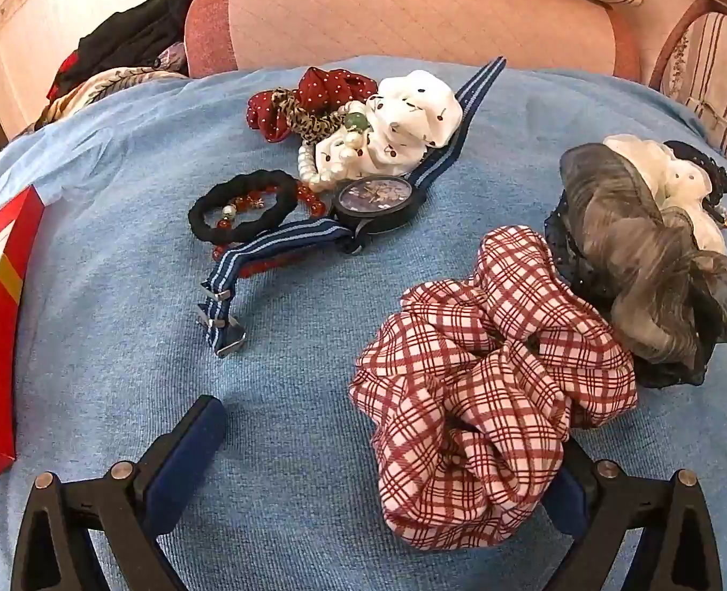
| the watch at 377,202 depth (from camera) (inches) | 6 |
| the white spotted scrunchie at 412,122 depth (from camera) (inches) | 5 |
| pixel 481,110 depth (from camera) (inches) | 9 |
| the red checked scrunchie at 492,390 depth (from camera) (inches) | 3 |
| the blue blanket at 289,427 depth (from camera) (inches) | 4 |
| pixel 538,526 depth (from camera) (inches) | 3 |
